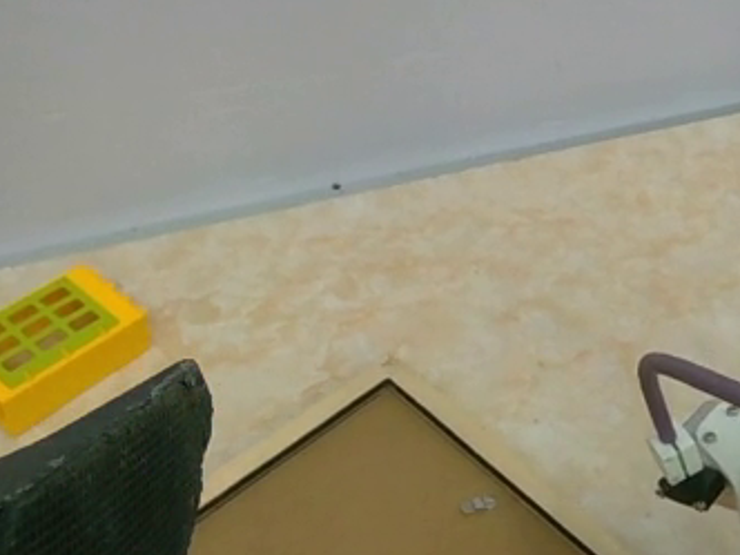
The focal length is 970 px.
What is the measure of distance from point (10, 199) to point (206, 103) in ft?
0.480

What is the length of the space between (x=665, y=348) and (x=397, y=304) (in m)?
0.188

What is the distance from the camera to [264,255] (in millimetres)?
703

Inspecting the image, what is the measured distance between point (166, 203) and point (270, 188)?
0.079m

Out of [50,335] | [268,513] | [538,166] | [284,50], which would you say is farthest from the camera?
[538,166]

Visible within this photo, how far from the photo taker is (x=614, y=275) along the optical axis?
699mm

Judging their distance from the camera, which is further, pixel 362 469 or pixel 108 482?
pixel 362 469

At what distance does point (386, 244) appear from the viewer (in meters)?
0.715

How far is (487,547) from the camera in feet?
1.758

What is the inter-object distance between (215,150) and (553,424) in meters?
0.316

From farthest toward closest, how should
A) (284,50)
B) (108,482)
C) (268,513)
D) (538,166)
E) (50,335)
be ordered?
(538,166)
(284,50)
(50,335)
(268,513)
(108,482)

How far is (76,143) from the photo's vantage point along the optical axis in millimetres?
676

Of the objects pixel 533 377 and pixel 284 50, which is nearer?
pixel 533 377

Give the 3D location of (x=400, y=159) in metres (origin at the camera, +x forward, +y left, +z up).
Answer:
(0.788, -0.026, 0.096)

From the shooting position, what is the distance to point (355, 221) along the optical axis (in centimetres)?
73.4

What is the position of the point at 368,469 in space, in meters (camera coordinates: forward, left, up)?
(0.569, -0.001, -0.112)

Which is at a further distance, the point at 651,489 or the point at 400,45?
the point at 400,45

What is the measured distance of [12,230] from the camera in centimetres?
70.2

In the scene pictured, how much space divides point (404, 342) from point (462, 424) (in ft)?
0.257

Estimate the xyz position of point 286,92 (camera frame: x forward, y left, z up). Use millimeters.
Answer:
(707, 58, 134)

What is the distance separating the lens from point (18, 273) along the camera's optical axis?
0.686 metres

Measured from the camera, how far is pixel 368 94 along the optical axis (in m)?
0.735

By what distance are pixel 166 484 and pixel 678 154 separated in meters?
0.754
